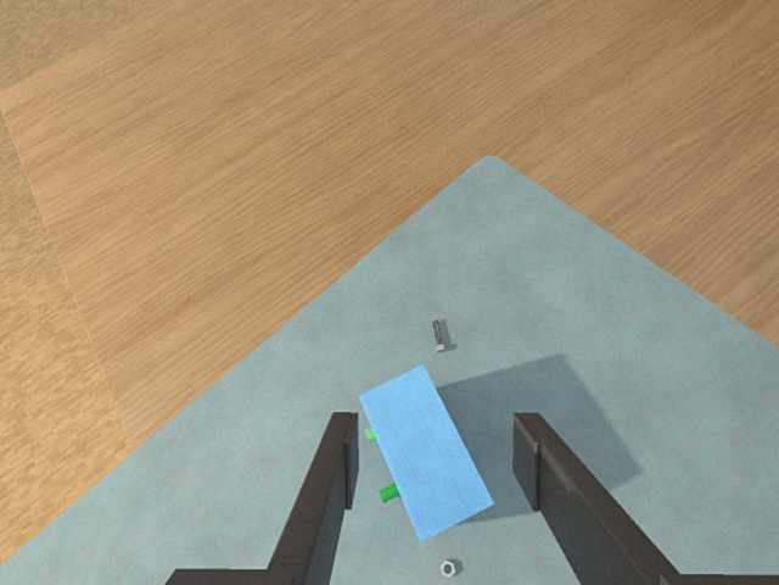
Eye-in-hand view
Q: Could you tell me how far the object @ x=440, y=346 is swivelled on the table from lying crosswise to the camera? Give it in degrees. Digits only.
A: 82
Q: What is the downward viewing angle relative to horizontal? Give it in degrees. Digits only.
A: 64
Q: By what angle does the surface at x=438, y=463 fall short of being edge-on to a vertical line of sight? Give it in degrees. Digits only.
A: 90
